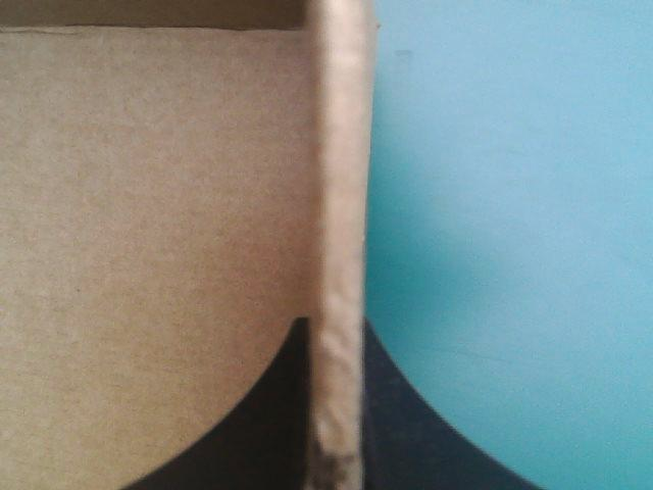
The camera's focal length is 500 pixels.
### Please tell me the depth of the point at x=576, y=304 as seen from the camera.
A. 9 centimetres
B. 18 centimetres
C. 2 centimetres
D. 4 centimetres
B

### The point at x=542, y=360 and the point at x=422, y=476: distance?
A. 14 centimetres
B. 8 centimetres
A

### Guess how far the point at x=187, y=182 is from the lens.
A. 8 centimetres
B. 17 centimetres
B

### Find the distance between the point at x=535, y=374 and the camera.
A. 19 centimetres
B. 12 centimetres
A

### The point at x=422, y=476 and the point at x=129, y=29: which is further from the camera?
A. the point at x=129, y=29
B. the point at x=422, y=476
A

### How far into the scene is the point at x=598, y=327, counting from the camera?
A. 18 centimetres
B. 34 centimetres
A

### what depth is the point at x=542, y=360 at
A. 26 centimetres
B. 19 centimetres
B

